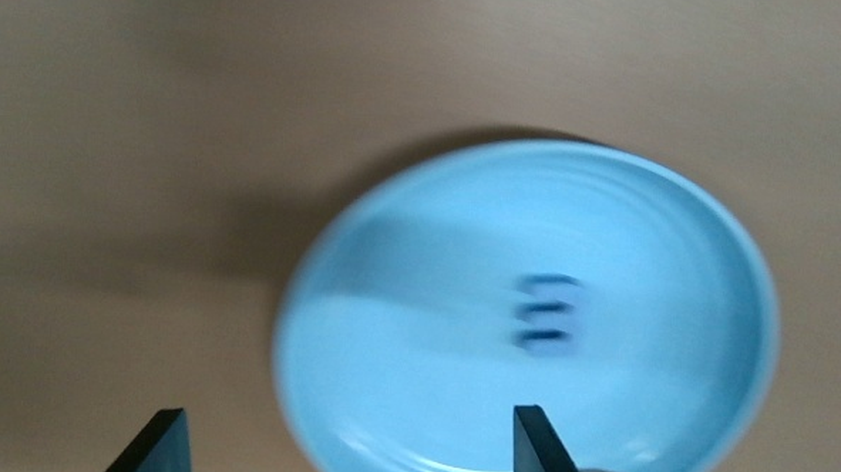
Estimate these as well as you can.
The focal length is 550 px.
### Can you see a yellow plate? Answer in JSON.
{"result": false}

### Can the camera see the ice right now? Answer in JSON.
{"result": false}

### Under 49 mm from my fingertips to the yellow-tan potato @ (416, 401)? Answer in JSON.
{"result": null}

